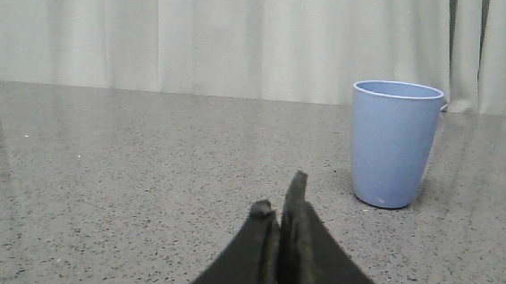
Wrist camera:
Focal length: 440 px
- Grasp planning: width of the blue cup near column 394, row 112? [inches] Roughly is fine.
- About 3 inches across.
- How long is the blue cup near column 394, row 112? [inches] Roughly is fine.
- Around 5 inches long.
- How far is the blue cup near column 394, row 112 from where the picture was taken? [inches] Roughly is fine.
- The camera is 14 inches from the blue cup near column 394, row 112.
